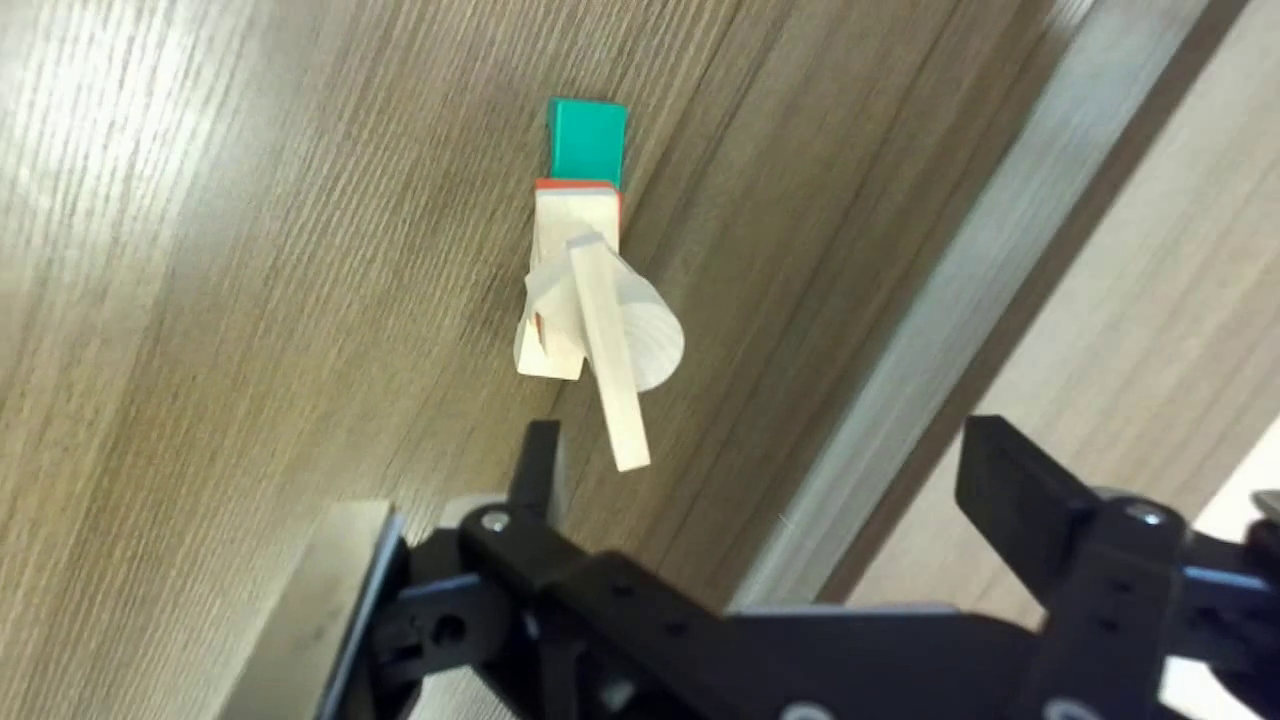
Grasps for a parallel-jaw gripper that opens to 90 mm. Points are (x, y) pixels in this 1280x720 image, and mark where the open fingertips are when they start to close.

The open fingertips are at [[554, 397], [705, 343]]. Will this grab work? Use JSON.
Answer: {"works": true}

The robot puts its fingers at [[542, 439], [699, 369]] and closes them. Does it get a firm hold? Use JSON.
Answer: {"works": true}

